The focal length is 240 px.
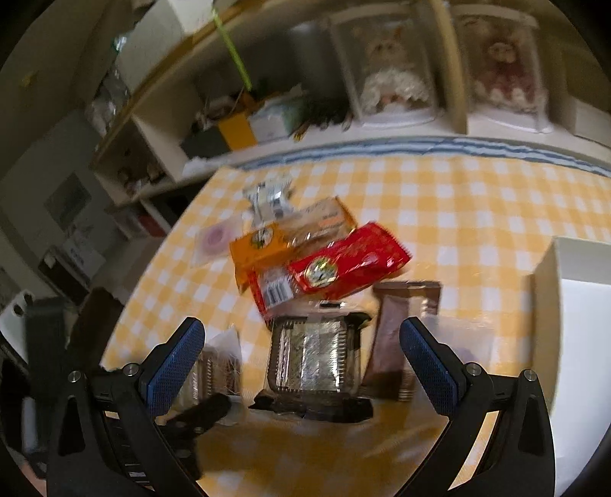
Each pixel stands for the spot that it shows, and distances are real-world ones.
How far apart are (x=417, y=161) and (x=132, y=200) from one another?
37.89 inches

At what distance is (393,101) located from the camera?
0.982 feet

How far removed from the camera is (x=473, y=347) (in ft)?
0.38

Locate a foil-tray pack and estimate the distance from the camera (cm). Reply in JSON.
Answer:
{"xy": [315, 356], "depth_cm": 13.4}

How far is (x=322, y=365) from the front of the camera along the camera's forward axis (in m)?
0.13

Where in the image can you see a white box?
[577,325]

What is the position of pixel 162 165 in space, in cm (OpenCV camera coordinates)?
(-37.2, -23.2, 53.2)

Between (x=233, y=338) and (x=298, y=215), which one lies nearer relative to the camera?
(x=233, y=338)

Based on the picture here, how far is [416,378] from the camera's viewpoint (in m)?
0.12

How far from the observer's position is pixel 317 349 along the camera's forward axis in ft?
0.45

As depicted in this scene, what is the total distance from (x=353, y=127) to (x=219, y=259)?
307 mm

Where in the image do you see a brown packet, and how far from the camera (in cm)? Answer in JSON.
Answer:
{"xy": [389, 338], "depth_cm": 14.3}

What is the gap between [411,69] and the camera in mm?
252

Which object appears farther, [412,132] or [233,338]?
[412,132]

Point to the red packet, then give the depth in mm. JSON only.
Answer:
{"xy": [344, 264], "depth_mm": 171}

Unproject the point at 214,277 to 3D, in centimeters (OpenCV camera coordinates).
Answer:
(-9.3, 2.8, 24.4)

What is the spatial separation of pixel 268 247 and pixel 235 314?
70mm

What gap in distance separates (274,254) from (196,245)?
0.452 feet

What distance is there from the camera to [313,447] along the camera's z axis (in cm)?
12.1

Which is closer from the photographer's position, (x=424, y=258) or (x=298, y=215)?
(x=424, y=258)

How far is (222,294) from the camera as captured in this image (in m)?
0.23
